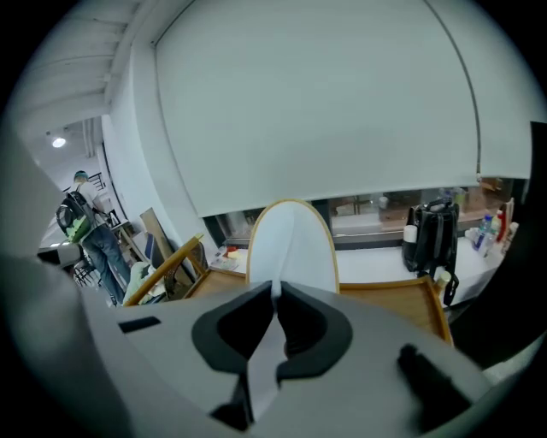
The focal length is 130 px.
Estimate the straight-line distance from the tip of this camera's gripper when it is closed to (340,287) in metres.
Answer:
0.234

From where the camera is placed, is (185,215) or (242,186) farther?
(185,215)

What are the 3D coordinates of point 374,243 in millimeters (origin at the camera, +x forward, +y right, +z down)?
(631, 567, 143)

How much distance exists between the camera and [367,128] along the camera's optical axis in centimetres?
35.3

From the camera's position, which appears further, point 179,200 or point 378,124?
point 179,200

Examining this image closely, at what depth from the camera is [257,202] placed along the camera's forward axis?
67.5 cm

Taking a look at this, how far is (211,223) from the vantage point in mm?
1064

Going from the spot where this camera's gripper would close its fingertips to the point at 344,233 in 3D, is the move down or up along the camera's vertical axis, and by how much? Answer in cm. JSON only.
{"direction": "down", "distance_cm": 4.5}

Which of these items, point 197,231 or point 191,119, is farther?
point 197,231

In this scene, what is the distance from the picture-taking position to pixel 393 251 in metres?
0.562

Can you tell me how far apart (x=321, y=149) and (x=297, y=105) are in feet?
0.645

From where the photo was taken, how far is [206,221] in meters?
1.023

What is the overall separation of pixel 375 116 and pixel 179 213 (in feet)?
4.019

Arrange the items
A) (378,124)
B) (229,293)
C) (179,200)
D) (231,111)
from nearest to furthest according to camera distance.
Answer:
(229,293), (378,124), (231,111), (179,200)

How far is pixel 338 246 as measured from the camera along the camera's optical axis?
0.720 metres

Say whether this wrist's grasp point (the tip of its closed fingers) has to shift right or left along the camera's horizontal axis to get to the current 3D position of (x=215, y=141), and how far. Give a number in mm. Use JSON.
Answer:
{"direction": "left", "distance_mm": 315}

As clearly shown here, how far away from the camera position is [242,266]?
867 mm

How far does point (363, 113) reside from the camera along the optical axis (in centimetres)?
33.1

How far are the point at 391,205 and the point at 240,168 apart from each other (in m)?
0.980

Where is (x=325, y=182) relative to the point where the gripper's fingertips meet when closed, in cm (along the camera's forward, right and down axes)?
(39.9, 21.0, -20.2)

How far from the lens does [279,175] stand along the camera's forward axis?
0.564m

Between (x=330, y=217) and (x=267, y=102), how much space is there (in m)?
0.596

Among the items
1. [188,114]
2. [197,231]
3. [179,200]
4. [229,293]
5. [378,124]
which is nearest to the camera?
[229,293]

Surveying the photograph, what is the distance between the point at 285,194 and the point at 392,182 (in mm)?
461

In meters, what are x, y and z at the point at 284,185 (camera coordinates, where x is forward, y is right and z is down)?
(0.577, 0.036, -0.152)

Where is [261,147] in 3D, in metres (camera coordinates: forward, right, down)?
(0.530, -0.063, -0.316)

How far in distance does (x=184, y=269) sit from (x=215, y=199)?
87.0 centimetres
